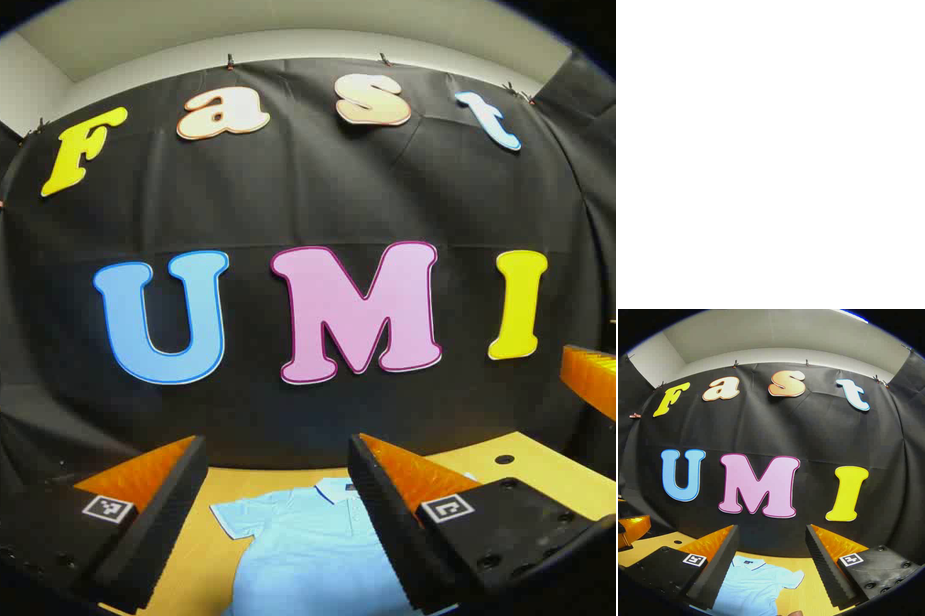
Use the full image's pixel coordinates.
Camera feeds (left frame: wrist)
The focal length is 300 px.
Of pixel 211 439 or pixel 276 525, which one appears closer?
pixel 276 525

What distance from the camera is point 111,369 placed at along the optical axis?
23.12 inches

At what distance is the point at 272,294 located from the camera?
1.968 ft

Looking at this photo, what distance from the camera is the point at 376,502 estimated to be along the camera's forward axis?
0.092 metres

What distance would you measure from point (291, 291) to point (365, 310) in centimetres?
16.1

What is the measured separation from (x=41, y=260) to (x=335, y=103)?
94.1cm

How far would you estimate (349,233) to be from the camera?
604 millimetres

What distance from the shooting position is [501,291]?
0.614 metres

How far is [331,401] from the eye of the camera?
0.626m

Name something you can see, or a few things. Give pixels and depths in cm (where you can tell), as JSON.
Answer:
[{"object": "yellow wooden table", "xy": [545, 476]}, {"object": "shirt", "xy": [302, 544]}, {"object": "black cloth wall", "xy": [334, 201], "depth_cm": 60.5}]

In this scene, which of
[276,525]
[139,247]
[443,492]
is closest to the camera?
[443,492]

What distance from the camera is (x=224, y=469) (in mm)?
687

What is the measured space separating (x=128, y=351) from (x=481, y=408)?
90.7cm

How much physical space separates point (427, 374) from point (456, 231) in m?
0.385

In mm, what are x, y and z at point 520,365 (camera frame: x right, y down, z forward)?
(583, 173, 630)

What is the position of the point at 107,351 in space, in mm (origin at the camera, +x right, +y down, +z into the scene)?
(-481, 123, 582)

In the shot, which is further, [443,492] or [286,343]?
[286,343]

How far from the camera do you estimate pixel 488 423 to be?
0.651m
